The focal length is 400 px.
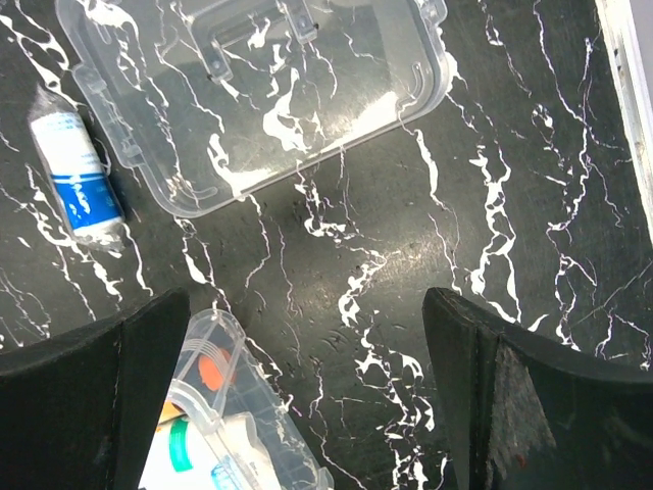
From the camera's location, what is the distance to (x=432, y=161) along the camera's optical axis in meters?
0.301

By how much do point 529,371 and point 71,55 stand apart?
33.8 centimetres

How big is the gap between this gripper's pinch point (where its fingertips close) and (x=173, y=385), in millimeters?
107

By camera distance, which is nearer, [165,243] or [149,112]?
[149,112]

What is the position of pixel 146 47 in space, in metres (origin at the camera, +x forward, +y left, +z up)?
(0.279, 0.127, 0.141)

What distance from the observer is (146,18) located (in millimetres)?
275

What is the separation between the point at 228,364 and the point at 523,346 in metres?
0.219

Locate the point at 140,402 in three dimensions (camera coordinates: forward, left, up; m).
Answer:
(0.107, 0.050, -0.042)

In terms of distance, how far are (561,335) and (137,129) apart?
1.226 ft

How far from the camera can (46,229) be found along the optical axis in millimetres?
307

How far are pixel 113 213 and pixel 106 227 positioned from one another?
11 mm

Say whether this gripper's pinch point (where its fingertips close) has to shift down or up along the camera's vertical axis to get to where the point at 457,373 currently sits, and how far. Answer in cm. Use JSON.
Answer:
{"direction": "down", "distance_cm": 1.9}

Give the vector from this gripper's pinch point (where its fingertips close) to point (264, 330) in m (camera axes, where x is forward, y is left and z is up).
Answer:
(0.180, 0.043, -0.050)

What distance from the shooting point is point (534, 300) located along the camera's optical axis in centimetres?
32.8

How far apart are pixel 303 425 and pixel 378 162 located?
0.232 meters

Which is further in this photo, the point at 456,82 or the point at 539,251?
the point at 539,251

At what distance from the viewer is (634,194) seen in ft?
1.015

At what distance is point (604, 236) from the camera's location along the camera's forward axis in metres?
0.317

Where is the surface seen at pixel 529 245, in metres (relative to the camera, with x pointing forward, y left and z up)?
(0.317, -0.160, 0.003)

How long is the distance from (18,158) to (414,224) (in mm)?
301

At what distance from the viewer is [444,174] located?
0.303 meters

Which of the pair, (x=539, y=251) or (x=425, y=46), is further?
(x=539, y=251)

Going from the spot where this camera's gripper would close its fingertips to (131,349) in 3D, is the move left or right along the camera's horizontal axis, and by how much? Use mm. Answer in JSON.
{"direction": "left", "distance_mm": 42}

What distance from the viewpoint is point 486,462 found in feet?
0.315

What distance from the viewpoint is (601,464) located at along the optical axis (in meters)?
0.061
